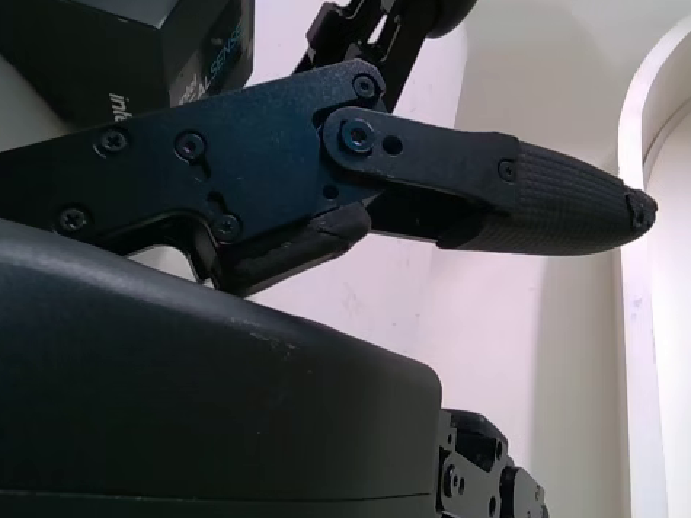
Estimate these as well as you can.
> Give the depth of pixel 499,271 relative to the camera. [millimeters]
867 mm
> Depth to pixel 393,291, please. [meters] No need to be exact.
0.68 m
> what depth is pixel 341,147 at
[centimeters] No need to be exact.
9 cm
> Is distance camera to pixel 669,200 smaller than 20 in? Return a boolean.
False
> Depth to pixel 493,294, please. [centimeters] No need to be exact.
85 cm
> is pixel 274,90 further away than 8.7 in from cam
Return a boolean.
False
